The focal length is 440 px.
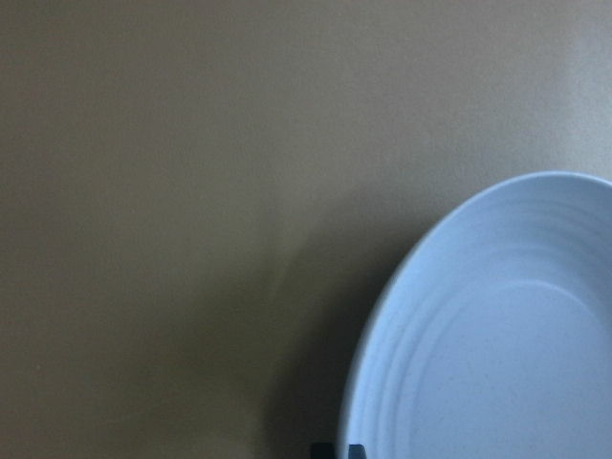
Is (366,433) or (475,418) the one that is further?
(475,418)

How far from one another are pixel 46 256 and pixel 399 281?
0.123 meters

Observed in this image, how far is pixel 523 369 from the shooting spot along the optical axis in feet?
0.643

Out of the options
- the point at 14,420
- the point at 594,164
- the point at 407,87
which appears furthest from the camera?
the point at 594,164

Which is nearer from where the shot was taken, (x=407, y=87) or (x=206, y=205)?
(x=206, y=205)

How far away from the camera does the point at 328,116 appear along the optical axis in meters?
0.186

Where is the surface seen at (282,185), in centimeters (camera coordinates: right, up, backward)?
(-0.9, 1.8, -17.7)

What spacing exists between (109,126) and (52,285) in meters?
0.058

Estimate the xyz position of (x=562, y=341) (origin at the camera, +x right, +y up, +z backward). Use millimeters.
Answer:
(119, -51, -206)

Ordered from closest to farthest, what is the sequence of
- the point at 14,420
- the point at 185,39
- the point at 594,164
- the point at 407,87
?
the point at 14,420 → the point at 185,39 → the point at 407,87 → the point at 594,164

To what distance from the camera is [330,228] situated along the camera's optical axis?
0.596ft

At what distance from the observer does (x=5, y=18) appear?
0.149 meters

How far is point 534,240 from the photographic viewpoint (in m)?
0.196

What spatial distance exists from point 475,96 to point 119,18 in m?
0.158

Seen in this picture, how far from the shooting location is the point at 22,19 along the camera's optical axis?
5.96 inches

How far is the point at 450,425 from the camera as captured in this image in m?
0.180

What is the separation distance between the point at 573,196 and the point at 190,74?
16.6cm

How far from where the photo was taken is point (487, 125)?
8.39 inches

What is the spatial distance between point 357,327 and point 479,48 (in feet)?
0.482

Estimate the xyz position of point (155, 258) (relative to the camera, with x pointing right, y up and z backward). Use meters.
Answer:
(-0.054, -0.009, -0.159)

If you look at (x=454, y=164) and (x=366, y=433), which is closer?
(x=366, y=433)

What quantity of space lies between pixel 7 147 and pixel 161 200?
5.1 centimetres

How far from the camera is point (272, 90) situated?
179mm
